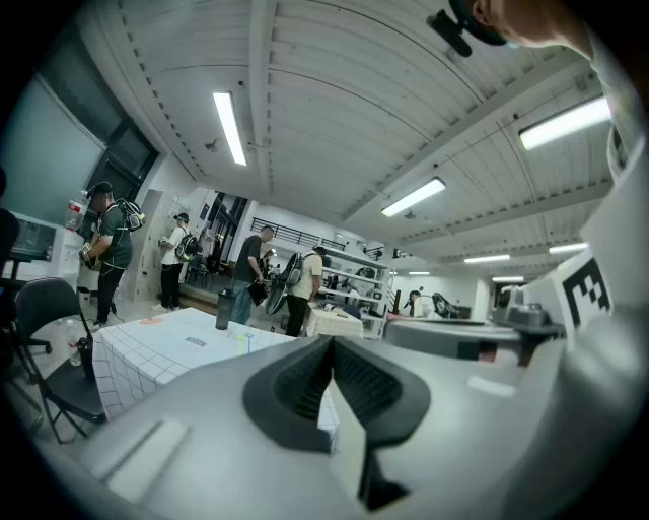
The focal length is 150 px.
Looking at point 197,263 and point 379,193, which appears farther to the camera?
point 197,263

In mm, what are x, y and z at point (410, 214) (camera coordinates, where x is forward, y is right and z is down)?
(2330, 1352, -755)

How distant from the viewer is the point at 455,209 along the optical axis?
88.94 inches

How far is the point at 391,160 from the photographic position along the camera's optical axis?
179.3cm

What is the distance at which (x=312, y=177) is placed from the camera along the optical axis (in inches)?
100.25

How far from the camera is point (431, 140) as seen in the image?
1.295 metres

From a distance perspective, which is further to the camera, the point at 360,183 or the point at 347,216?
the point at 347,216

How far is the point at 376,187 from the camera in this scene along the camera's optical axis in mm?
2354

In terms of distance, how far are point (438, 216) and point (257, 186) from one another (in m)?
3.956

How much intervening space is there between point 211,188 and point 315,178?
255.7 cm

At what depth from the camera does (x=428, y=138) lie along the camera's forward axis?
128.5 cm

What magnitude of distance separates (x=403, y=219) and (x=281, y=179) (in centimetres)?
274.1

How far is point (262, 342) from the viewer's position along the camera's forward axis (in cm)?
66.3

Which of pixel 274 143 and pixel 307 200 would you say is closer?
pixel 274 143

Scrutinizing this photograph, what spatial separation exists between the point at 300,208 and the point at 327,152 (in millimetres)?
1695

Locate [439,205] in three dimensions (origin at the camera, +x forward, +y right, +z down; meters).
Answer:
(2.328, 1.989, -0.980)

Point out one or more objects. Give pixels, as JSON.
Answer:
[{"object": "distant table", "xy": [153, 346]}]

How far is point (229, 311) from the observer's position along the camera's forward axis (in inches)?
26.42
